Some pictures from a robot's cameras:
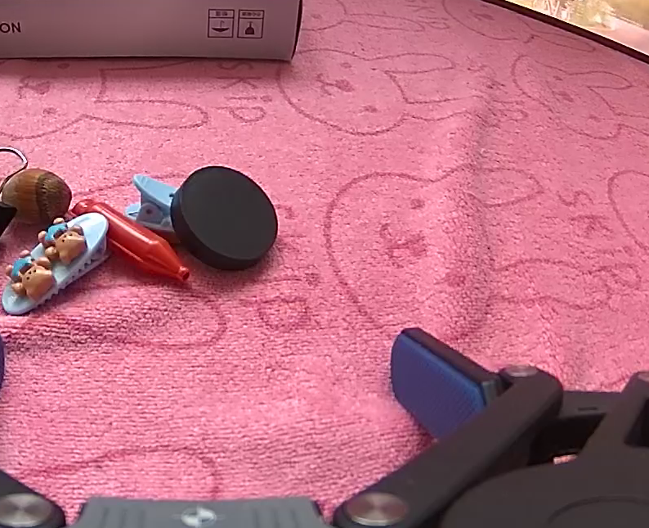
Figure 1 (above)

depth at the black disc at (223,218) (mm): 180
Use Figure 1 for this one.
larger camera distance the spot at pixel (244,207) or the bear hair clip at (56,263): spot at pixel (244,207)
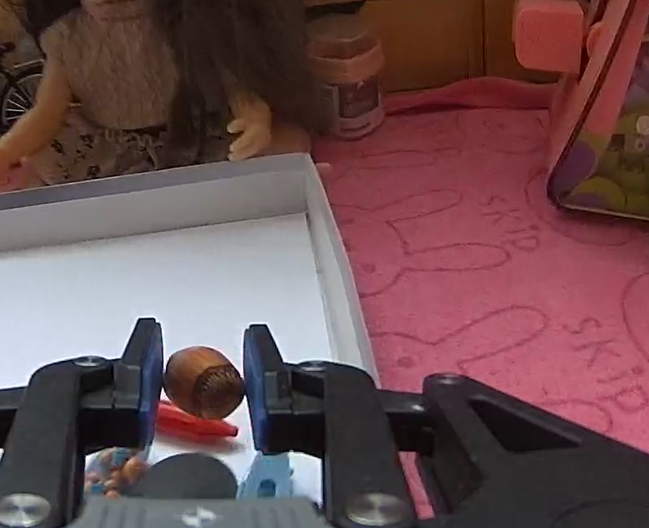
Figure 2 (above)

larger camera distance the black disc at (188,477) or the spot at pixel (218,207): spot at pixel (218,207)
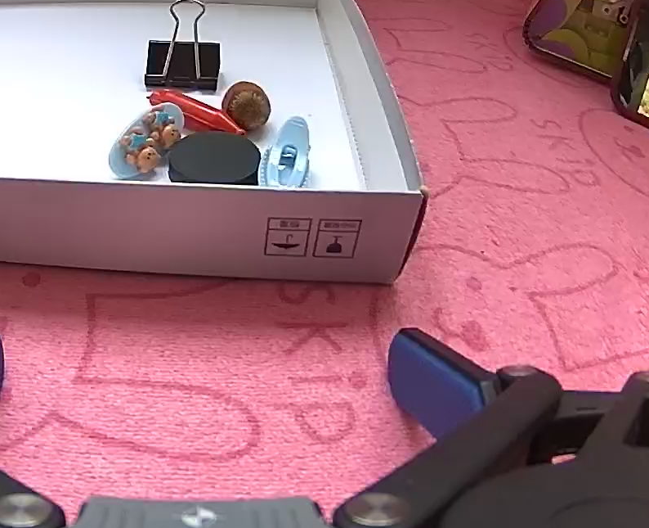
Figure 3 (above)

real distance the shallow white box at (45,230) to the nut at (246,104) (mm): 100
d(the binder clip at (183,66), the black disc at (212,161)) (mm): 73
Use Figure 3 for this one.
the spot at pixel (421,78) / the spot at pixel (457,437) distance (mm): 251
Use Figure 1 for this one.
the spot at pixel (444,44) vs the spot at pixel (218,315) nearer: spot at pixel (218,315)
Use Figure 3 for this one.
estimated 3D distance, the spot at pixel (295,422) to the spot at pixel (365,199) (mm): 61
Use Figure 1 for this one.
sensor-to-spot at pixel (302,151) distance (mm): 234
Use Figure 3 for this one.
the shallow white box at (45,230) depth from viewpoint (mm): 159
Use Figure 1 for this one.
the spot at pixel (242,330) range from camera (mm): 168
